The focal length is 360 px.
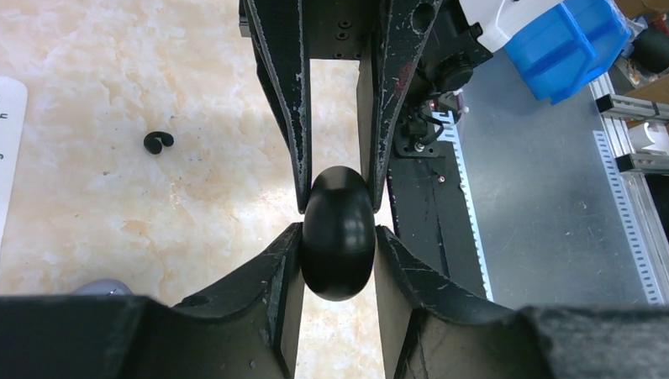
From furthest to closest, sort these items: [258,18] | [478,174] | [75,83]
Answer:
[478,174] → [75,83] → [258,18]

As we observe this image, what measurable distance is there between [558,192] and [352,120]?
0.374m

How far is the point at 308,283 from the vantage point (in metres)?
0.120

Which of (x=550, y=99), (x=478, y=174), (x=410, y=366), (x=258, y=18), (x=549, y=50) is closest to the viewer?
(x=410, y=366)

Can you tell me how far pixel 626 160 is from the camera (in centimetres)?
66.4

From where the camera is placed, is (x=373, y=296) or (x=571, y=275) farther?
(x=571, y=275)

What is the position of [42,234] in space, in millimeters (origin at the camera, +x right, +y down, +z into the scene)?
(-243, 38, 301)

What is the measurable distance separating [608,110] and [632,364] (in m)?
0.852

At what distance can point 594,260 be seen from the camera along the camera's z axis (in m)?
0.570

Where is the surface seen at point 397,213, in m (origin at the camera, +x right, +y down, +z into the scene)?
(0.077, 0.030, 0.448)

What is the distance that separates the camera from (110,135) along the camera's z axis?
13.54 inches

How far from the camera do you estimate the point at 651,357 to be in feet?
0.102

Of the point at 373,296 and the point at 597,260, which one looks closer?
the point at 373,296

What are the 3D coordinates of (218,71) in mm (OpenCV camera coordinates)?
(-131, -134, 409)

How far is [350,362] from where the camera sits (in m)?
0.374

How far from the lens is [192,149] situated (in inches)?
14.65

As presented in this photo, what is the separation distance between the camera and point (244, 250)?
0.364m

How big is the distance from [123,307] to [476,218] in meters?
0.509

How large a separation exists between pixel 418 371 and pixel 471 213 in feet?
1.517

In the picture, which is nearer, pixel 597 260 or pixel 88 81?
pixel 88 81

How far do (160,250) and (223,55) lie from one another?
0.745ft

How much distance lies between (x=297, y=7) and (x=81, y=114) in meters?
0.318

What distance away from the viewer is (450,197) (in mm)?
484
